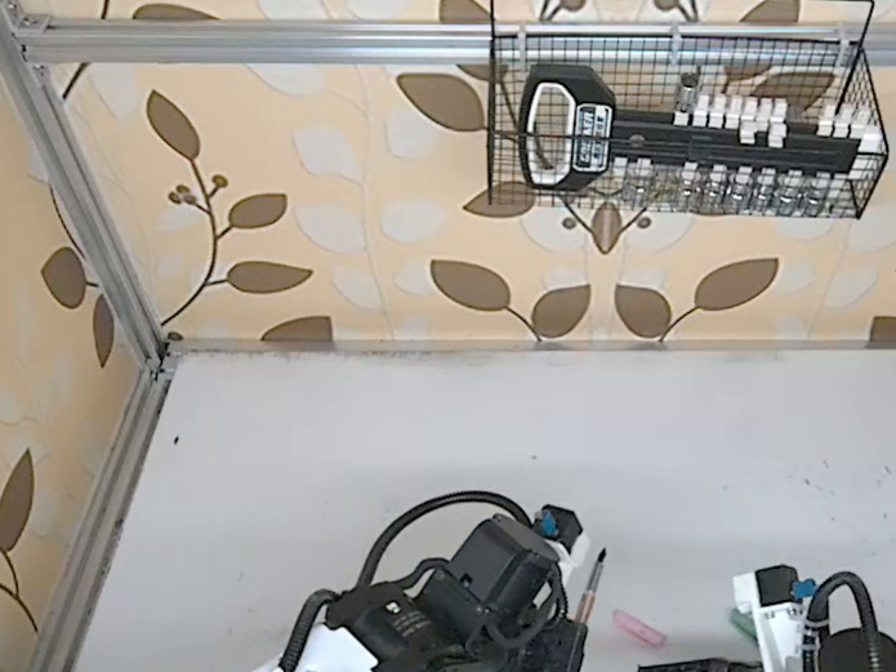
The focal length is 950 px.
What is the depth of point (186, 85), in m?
0.987
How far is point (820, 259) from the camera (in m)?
1.152
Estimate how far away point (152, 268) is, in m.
1.181
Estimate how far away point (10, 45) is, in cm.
92.7
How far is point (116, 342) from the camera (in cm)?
120.6
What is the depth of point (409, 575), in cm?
64.3
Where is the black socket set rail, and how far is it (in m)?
(573, 129), 0.847 m
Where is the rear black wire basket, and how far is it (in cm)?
(601, 105), 82.8 cm
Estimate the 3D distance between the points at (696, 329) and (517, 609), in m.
0.678
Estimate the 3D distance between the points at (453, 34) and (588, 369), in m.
0.461
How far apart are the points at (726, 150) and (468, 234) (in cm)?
38.3
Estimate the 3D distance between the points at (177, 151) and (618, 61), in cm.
49.3
